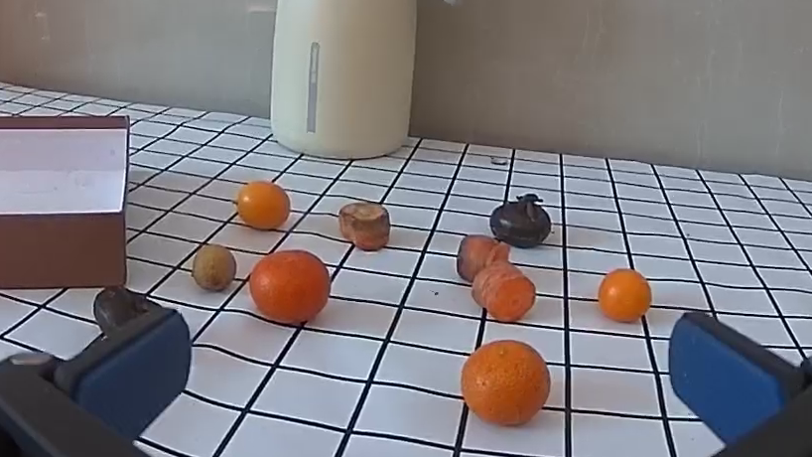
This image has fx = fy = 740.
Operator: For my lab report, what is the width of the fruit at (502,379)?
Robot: 0.039 m
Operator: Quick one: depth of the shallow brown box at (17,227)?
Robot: 0.372 m
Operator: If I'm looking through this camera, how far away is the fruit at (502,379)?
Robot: 0.311 m
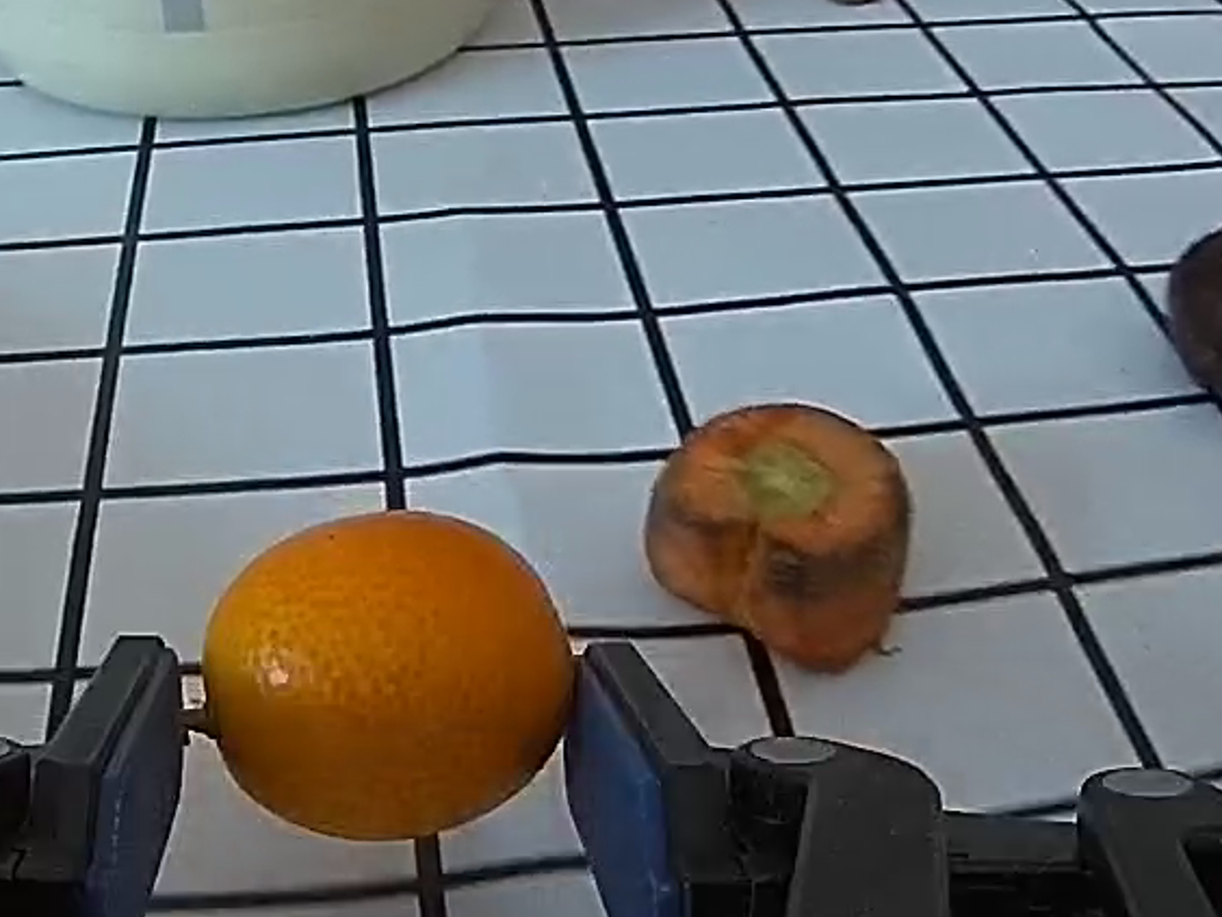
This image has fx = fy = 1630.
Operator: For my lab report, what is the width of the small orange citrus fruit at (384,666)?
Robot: 0.033 m
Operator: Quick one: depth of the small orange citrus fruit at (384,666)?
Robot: 0.140 m
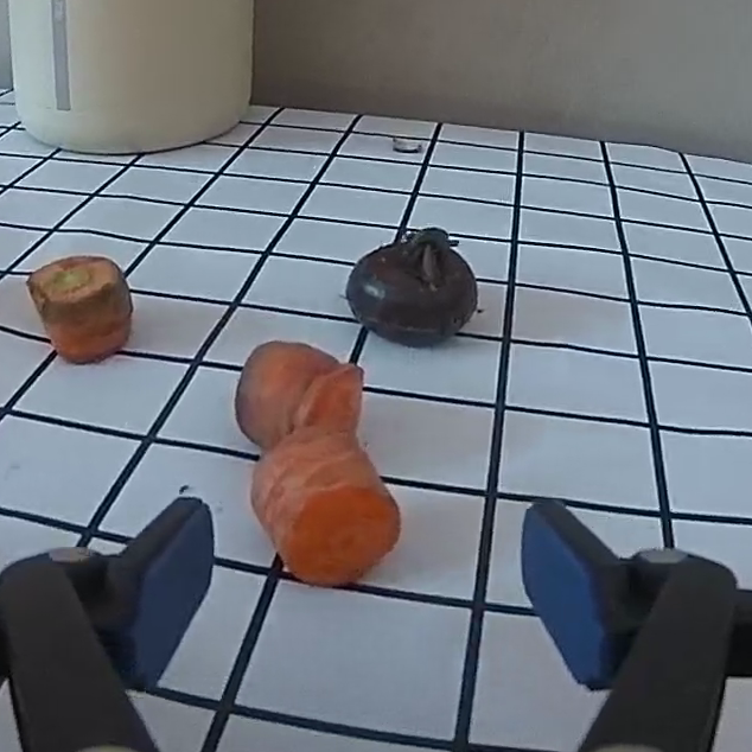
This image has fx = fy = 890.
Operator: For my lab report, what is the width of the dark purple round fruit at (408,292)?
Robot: 0.040 m
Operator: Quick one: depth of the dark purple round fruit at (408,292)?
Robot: 0.285 m
